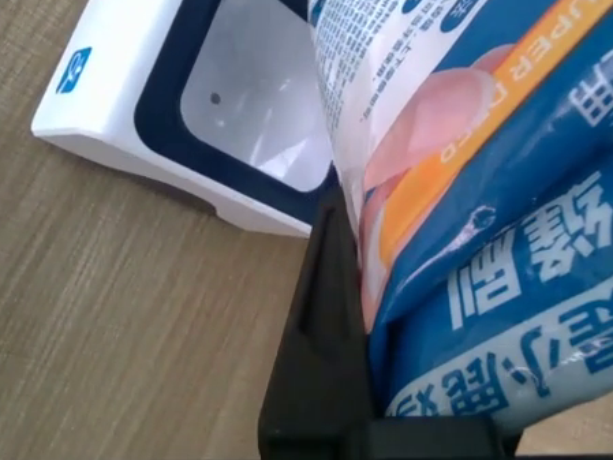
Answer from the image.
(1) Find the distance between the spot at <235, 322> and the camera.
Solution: 0.229 meters
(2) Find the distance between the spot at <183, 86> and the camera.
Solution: 0.136 meters
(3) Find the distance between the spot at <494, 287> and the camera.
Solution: 0.062 meters
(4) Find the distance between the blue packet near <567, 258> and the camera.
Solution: 0.055 meters
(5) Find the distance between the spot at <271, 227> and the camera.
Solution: 0.195 meters
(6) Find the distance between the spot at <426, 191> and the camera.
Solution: 0.069 meters
